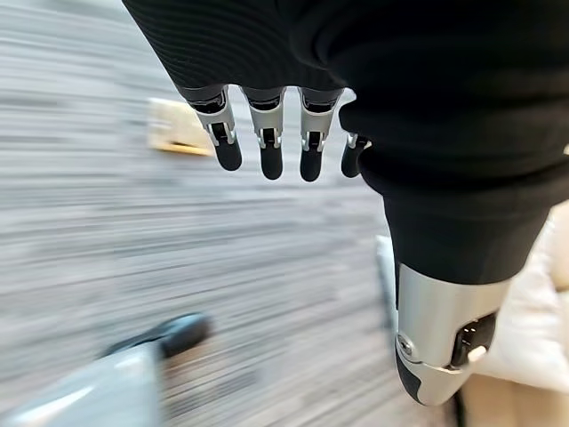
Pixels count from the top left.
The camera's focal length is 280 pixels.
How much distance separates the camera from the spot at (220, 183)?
62.1 centimetres

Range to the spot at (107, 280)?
50.1 centimetres

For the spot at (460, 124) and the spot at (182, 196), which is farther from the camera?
the spot at (182, 196)

